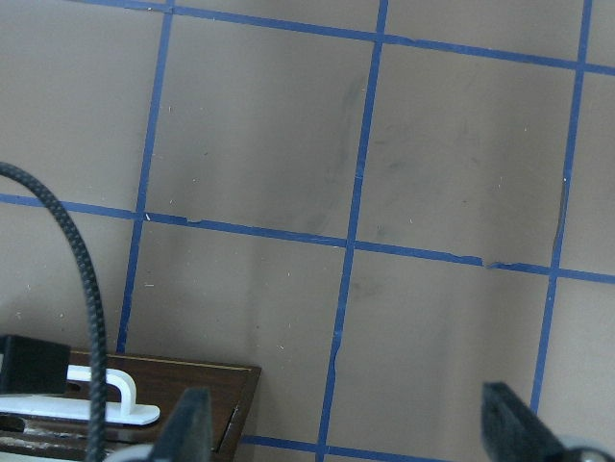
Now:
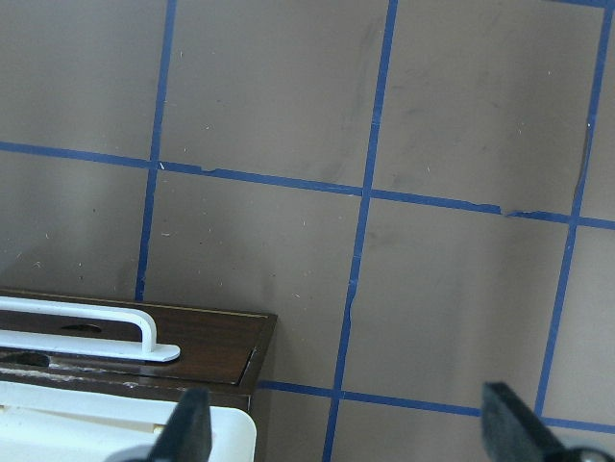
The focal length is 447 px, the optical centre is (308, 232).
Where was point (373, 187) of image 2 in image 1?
[357, 238]
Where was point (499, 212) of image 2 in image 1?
[480, 264]
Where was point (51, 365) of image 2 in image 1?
[26, 430]
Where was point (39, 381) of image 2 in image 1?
[13, 449]
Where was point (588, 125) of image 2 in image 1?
[564, 180]
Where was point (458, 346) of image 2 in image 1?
[444, 398]
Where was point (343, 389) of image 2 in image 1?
[328, 444]
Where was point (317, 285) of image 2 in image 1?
[302, 336]
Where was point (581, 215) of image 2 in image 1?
[561, 267]
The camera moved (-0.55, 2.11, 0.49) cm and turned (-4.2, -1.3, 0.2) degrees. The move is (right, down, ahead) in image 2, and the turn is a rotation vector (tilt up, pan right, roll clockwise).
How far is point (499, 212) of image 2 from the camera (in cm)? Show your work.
Same point in image 1: (480, 264)
Lens distortion: small
Without the rotation = (480, 264) rotated by (4.2, 1.3, -0.2) degrees = (491, 231)
Parallax in y = 231 − 212 = 19 px
Pixels from centre = 231 − 232 = -1 px
Depth = (focal length × move down − pixels from centre × move ahead) / parallax = (447 × 2.11 − (-1) × 0.49) / 19 = (943.17 − (-0.49)) / 19 = 943.66 / 19 = 49.7 cm
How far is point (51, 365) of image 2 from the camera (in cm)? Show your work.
Same point in image 1: (26, 430)
Lens distortion: small
Without the rotation = (26, 430) rotated by (4.2, 1.3, -0.2) degrees = (48, 391)
Parallax in y = 391 − 365 = 26 px
Pixels from centre = 391 − 232 = 159 px
Depth = (focal length × move down − pixels from centre × move ahead) / parallax = (447 × 2.11 − 159 × 0.49) / 26 = (943.17 − 77.91) / 26 = 865.26 / 26 = 33.3 cm
